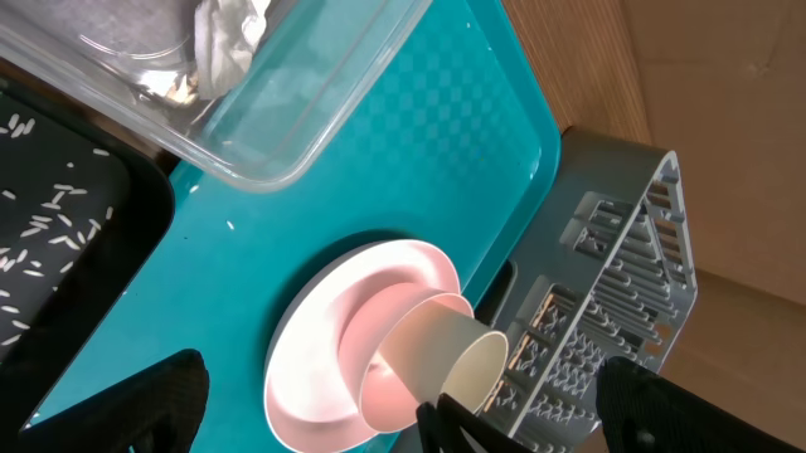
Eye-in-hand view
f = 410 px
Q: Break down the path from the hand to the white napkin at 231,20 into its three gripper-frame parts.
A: 70 mm left, 75 mm up and 116 mm forward, gripper frame.
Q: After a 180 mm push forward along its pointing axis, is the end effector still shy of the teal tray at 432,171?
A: yes
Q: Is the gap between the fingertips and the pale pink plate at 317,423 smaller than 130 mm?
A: no
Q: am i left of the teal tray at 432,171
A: yes
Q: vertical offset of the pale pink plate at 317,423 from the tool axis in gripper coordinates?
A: The gripper's vertical error to the pale pink plate at 317,423, expressed in its own frame, is 214 mm down.
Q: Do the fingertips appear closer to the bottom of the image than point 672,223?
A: Yes.
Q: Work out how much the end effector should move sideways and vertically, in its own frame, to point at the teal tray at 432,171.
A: The alignment correction needed for the teal tray at 432,171 in the gripper's frame is 23 mm right and 33 mm down.
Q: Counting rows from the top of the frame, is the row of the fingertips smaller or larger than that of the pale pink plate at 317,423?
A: The row number is smaller for the fingertips.
